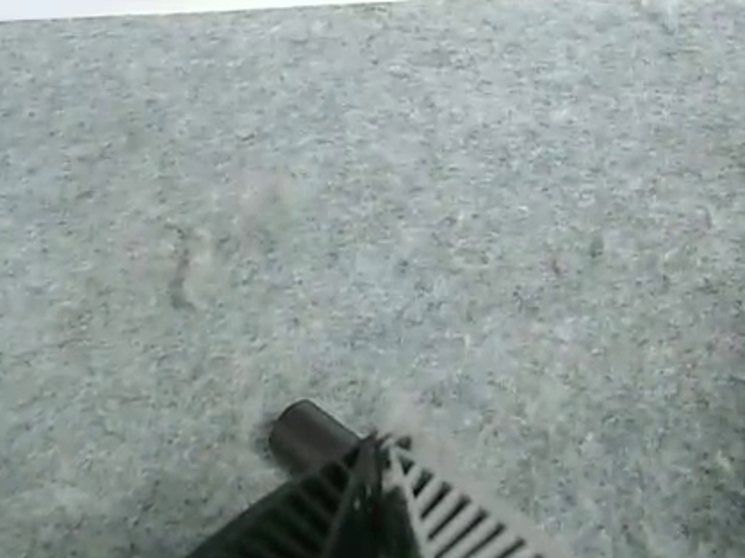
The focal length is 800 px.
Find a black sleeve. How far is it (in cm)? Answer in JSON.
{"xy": [307, 432], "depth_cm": 21.5}
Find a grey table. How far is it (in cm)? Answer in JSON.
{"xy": [571, 225], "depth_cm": 28.9}
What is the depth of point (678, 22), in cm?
38.5
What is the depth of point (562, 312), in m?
0.260
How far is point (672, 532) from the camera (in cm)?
20.5
